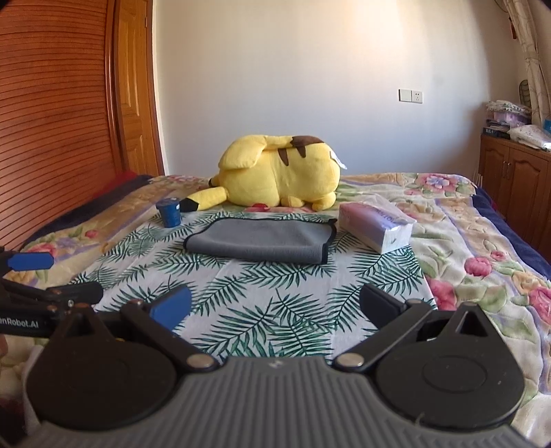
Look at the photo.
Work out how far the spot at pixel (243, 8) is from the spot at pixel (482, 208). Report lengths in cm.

187.1 cm

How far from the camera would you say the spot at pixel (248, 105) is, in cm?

162.5 cm

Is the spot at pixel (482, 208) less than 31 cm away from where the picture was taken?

No

